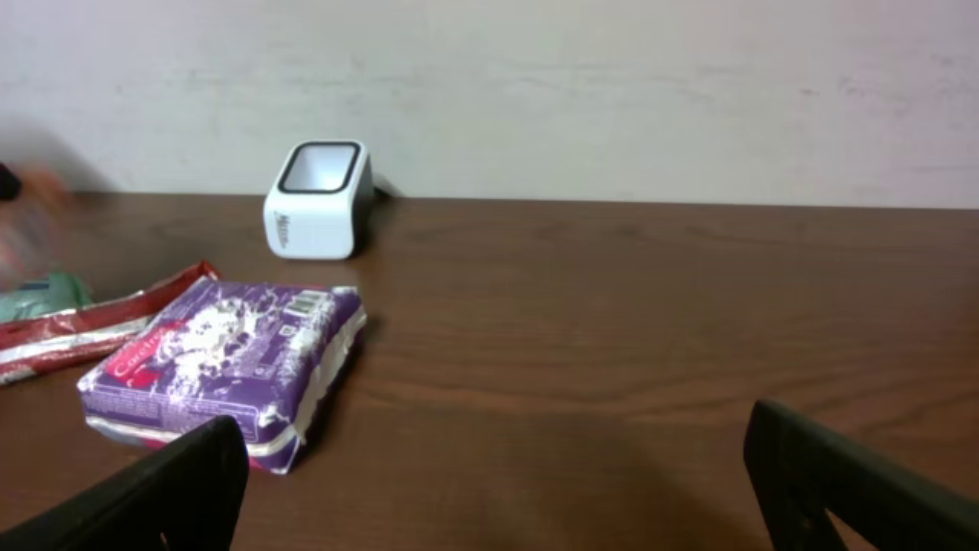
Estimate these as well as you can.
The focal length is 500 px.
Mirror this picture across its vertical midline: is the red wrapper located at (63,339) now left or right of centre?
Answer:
right
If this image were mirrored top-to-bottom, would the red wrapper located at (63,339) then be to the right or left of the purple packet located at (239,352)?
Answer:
left
